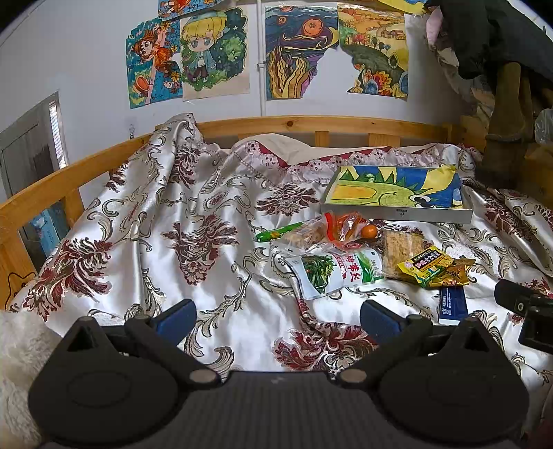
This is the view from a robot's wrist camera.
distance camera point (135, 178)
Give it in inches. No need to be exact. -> about 19 in
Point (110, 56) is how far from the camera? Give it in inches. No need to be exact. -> about 27 in
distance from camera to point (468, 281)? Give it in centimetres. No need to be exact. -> about 30 cm
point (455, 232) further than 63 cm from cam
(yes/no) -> no
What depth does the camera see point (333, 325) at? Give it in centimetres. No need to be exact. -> about 28 cm
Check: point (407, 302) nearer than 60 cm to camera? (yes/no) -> yes
